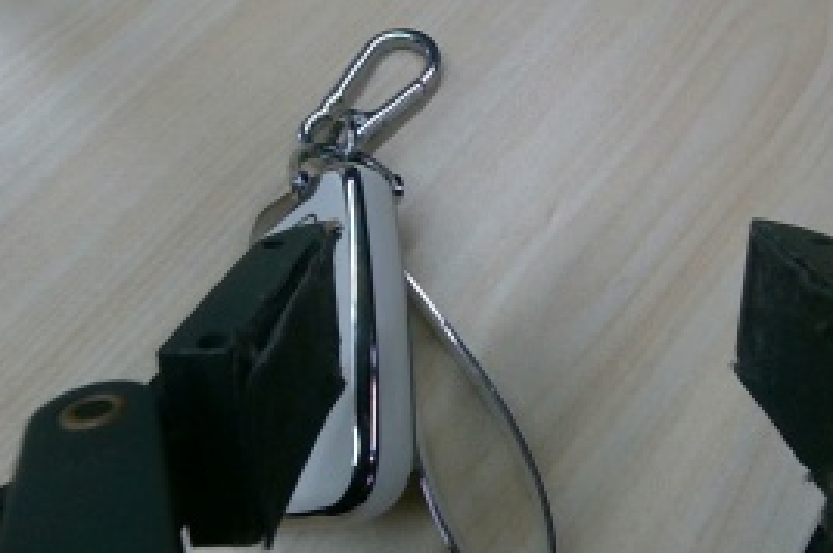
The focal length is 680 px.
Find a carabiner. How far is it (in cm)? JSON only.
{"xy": [340, 128], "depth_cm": 16.9}
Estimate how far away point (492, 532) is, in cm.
13.3
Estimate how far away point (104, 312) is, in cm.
15.5
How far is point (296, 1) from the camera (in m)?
0.19
